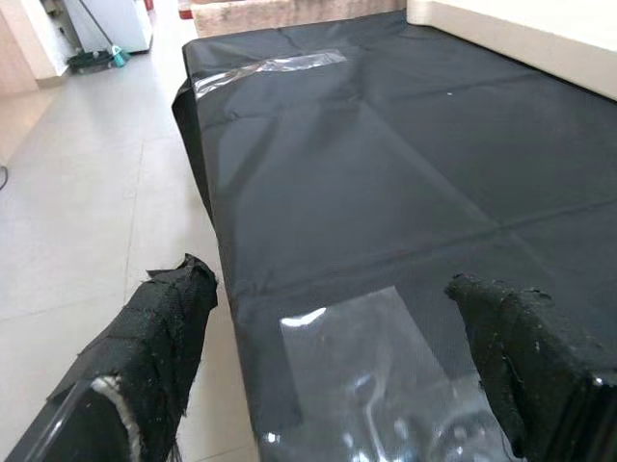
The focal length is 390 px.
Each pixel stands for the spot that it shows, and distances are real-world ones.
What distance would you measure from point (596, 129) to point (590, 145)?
3.1 centimetres

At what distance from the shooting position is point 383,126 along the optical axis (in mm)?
334

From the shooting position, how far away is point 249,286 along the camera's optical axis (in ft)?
0.673

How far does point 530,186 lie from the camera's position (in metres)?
0.253

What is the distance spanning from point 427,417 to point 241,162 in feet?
0.723

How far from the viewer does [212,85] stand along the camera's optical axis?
43.3 cm

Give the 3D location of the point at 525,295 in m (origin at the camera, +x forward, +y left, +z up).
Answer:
(0.079, -0.043, -0.012)

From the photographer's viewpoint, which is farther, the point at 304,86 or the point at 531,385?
the point at 304,86

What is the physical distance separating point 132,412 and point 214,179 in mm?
241

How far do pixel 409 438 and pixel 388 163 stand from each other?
19.5 cm

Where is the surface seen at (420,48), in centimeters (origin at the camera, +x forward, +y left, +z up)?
(49.9, -14.1, 23.7)

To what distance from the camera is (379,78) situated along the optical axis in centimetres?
42.2

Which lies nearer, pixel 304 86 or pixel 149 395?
pixel 149 395

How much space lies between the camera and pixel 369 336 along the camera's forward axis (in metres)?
0.178

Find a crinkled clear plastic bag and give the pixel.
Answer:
[386, 385]

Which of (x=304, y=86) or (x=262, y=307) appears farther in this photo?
(x=304, y=86)

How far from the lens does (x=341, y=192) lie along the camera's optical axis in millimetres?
265

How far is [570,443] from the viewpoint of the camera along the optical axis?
63 millimetres
